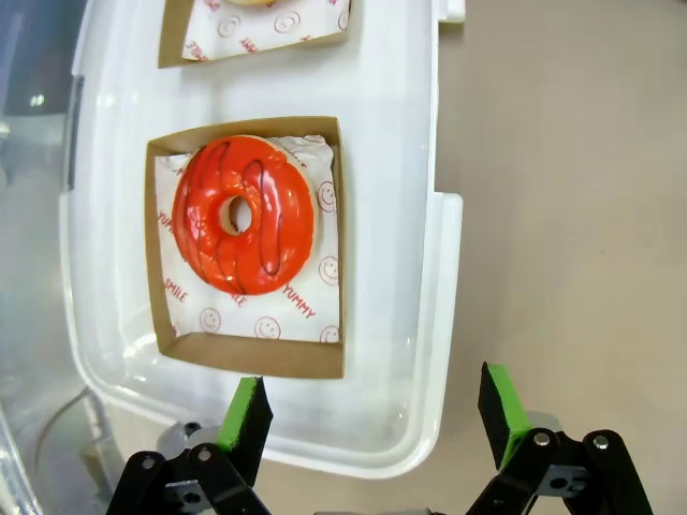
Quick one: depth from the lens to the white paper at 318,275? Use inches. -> approx. 9.4 inches
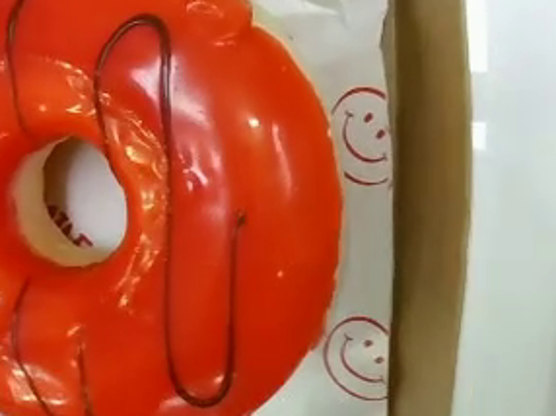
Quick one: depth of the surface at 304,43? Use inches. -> approx. 4.8 inches
